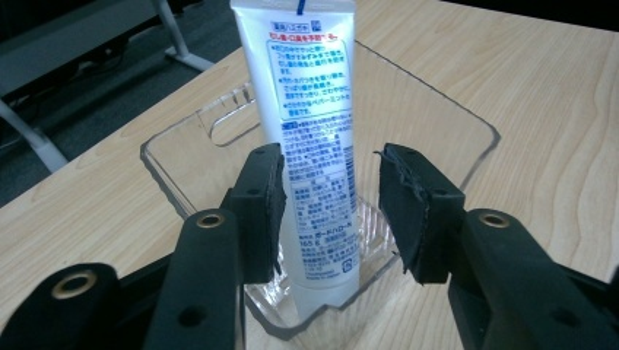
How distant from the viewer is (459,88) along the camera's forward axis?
0.30 meters

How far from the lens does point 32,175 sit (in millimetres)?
1218

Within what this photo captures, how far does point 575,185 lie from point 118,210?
13.47 inches

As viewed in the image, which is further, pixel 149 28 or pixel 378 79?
pixel 149 28

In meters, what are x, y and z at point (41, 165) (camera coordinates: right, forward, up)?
(-1.064, 1.247, 0.039)

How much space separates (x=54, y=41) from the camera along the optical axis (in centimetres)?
119.2

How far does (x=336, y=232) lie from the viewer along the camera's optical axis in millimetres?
142

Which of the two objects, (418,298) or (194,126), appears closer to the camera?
(194,126)

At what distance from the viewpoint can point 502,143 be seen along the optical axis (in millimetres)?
252

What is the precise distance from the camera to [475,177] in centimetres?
11.8

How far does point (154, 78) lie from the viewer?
1.54m

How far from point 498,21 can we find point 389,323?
370mm

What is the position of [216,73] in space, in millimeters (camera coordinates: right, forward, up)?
(-107, 363, 117)

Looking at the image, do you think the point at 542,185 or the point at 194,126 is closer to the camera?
the point at 194,126

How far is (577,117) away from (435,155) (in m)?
0.20

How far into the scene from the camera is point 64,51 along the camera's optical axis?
4.037ft

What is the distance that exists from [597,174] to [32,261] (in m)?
0.41

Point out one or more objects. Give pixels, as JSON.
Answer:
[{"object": "clear plastic bin", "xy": [467, 124]}]
